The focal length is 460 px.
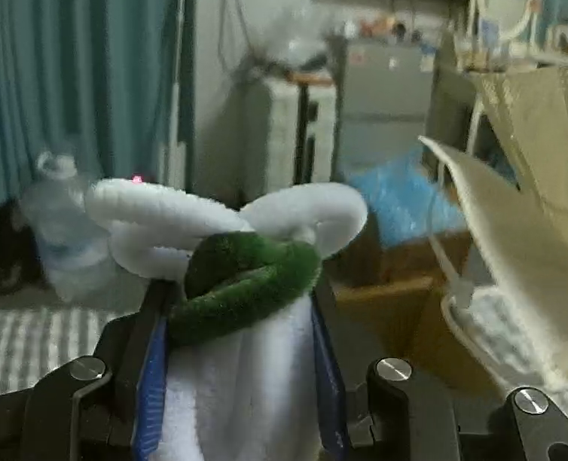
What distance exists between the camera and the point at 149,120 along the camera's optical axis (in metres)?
1.99

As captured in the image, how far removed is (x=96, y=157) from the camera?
6.559ft

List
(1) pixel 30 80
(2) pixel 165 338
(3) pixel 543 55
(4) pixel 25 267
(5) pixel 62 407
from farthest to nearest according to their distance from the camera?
(3) pixel 543 55, (1) pixel 30 80, (4) pixel 25 267, (2) pixel 165 338, (5) pixel 62 407

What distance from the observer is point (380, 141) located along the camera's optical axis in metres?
1.78

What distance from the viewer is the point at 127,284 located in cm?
158.0

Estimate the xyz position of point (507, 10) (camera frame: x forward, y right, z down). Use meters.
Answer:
(1.942, 1.149, -1.039)

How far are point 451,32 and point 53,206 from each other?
1.84 meters

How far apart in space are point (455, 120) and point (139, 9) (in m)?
1.48

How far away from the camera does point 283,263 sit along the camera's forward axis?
0.336 feet

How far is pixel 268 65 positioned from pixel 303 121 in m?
0.29

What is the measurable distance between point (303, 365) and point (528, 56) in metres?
2.34

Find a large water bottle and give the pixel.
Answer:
[68,224]

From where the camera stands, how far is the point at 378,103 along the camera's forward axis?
5.619ft

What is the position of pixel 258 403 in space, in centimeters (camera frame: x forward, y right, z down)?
(9.3, -0.5, 3.6)

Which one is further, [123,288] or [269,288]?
[123,288]

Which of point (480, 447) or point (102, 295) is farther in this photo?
point (102, 295)

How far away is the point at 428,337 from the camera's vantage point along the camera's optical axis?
0.35 meters

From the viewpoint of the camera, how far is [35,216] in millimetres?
1362
